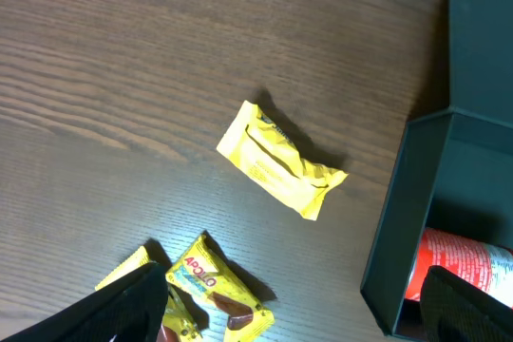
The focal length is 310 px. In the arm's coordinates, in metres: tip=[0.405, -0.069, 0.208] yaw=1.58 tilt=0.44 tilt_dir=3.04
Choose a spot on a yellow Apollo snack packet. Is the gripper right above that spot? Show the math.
Yellow Apollo snack packet: pixel (255, 145)
Spot straight below the gripper: (279, 202)
Gap right in the image: about -0.022 m
Gap up in the image: about 0.052 m
Image right, in the arm's axes = (cos(yaw), sin(yaw)) = (cos(1.58), sin(1.58)) = (-0.009, 1.000)
Image up, in the arm's axes = (-sin(yaw), cos(yaw)) = (-1.000, -0.009)
Move = gap right * image right + gap up * image up = -0.022 * (-0.009, 1.000) + 0.052 * (-1.000, -0.009) = (-0.052, -0.022) m
Goal = tip + move = (0.405, -0.069) + (-0.052, -0.022) = (0.353, -0.091) m
Length of the move = sqrt((-0.052)^2 + (-0.022)^2) = 0.056 m
Lined up (within 0.02 m)? 0.056 >= 0.02, so no
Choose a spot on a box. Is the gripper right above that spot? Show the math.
Box: pixel (491, 184)
Spot straight below the gripper: (279, 202)
Gap right in the image: about 0.218 m
Gap up in the image: about 0.018 m
Image right, in the arm's axes = (cos(yaw), sin(yaw)) = (cos(1.58), sin(1.58)) = (-0.009, 1.000)
Image up, in the arm's axes = (-sin(yaw), cos(yaw)) = (-1.000, -0.009)
Move = gap right * image right + gap up * image up = 0.218 * (-0.009, 1.000) + 0.018 * (-1.000, -0.009) = (-0.020, 0.218) m
Goal = tip + move = (0.405, -0.069) + (-0.020, 0.218) = (0.385, 0.149) m
Length of the move = sqrt((-0.020)^2 + 0.218^2) = 0.219 m
Lined up (within 0.02 m)? 0.219 >= 0.02, so no
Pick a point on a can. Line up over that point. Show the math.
Can: pixel (489, 265)
Spot straight below the gripper: (279, 202)
Gap right in the image: about 0.172 m
Gap up in the image: about -0.044 m
Image right, in the arm's axes = (cos(yaw), sin(yaw)) = (cos(1.58), sin(1.58)) = (-0.009, 1.000)
Image up, in the arm's axes = (-sin(yaw), cos(yaw)) = (-1.000, -0.009)
Move = gap right * image right + gap up * image up = 0.172 * (-0.009, 1.000) + (-0.044) * (-1.000, -0.009) = (0.042, 0.172) m
Goal = tip + move = (0.405, -0.069) + (0.042, 0.172) = (0.447, 0.103) m
Length of the move = sqrt(0.042^2 + 0.172^2) = 0.177 m
Lined up before the move (within 0.02 m)? 0.177 >= 0.02, so no
